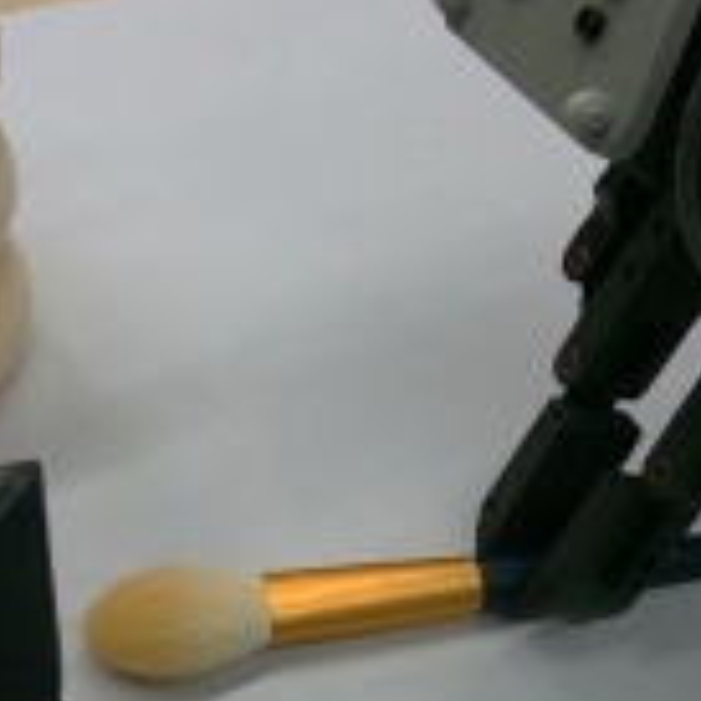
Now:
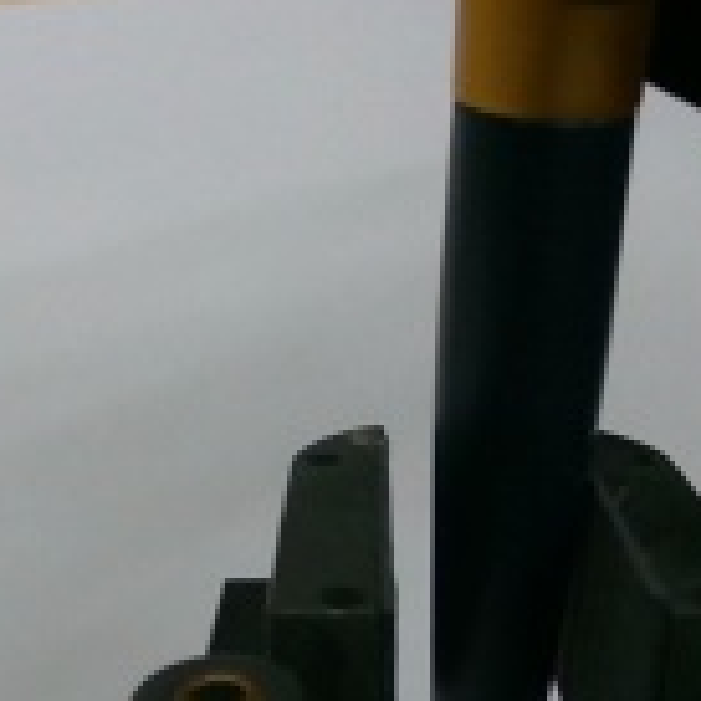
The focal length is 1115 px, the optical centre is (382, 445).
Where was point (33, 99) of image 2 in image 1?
[331, 52]
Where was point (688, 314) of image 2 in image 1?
out of view
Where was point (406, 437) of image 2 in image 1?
hidden
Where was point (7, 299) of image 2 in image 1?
[328, 210]
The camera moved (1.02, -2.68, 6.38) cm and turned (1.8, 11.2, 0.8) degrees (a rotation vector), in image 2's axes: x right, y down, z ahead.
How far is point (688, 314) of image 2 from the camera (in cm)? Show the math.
Match in image 1: out of view, so can't triangulate
Estimated depth ≈ 37.6 cm
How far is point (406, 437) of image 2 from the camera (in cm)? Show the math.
Match in image 1: hidden, so can't triangulate
Estimated depth ≈ 29.2 cm
